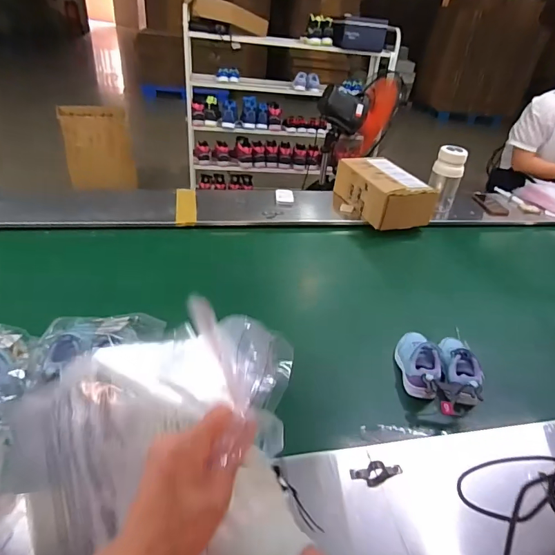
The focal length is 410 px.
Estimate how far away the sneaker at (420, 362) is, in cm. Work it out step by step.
Edges: (409, 332), (429, 401)
Real size across the view ≈ 13.9 cm
Size in pixels = √((429 - 409)² + (401 - 332)²) = 72 px
Depth = focal length × real size / size in pixels = 410 × 13.9 / 72 = 79.2 cm
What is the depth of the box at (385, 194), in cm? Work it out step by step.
Edges: (336, 171), (432, 218)
Real size across the view ≈ 35.6 cm
Size in pixels = √((432 - 336)² + (218 - 171)²) = 107 px
Depth = focal length × real size / size in pixels = 410 × 35.6 / 107 = 136.4 cm
